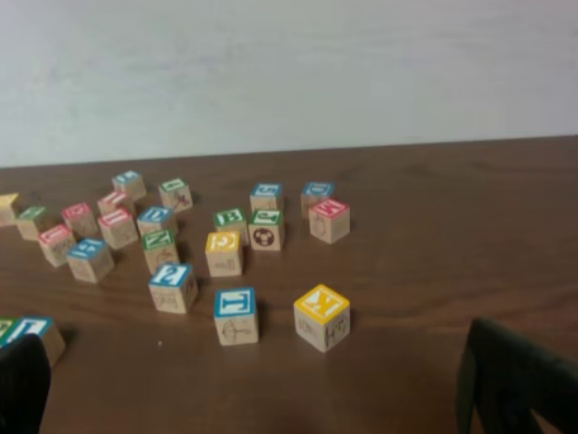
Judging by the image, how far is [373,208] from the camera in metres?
0.470

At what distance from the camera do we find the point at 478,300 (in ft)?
1.121

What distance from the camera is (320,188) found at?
45.0cm

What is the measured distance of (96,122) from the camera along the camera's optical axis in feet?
2.036

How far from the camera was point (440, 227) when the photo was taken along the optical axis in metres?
0.431

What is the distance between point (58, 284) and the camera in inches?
15.26

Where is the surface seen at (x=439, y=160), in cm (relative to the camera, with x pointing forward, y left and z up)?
(56.1, -19.5, 7.4)

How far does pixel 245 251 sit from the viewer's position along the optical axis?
414 millimetres

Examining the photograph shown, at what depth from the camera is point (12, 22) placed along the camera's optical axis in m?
0.547

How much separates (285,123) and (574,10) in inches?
14.61

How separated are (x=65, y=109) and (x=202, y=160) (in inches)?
9.22

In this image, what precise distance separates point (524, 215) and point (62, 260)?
1.570 ft

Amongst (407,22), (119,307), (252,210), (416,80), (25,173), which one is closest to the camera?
(119,307)

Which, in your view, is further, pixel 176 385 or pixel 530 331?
pixel 530 331

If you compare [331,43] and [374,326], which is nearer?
[374,326]

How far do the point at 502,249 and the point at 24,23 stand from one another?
2.187 feet

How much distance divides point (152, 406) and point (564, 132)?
0.618 meters

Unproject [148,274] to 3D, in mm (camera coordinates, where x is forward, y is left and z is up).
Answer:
(393, 138, -57)

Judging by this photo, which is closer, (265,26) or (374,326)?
(374,326)

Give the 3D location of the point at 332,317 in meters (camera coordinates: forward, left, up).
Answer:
(0.293, -0.030, -0.071)

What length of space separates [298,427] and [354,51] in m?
0.464

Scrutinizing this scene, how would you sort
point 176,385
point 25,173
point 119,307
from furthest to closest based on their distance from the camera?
point 25,173 → point 119,307 → point 176,385

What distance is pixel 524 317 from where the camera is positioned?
32.4 centimetres
